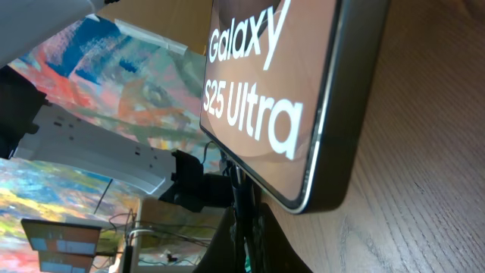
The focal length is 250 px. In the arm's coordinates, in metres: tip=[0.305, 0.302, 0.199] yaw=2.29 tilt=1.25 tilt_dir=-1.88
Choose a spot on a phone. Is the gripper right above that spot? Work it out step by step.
Phone: at (280, 91)
Spot straight below the gripper: (466, 254)
Offset right in the picture ≈ 0.056 m (as if seen from straight overhead; perspective puts the point's pixel left of the landing spot)
Offset up in the picture ≈ 0.014 m
Picture right, in the arm's axes = (cos(yaw), sin(yaw)) = (cos(2.29), sin(2.29)) = (-0.659, 0.752)
Picture up, in the arm's axes = (-sin(yaw), cos(yaw)) = (-0.752, -0.659)
Move = offset right * picture right + offset up * picture up = 0.056 * (-0.659, 0.752) + 0.014 * (-0.752, -0.659) = (-0.047, 0.033) m
Target = tip + move = (0.305, 0.302) + (-0.047, 0.033) = (0.258, 0.335) m
Distance to move = sqrt((-0.047)^2 + 0.033^2) = 0.057 m
Lined up (within 0.02 m)? 0.057 >= 0.02, so no
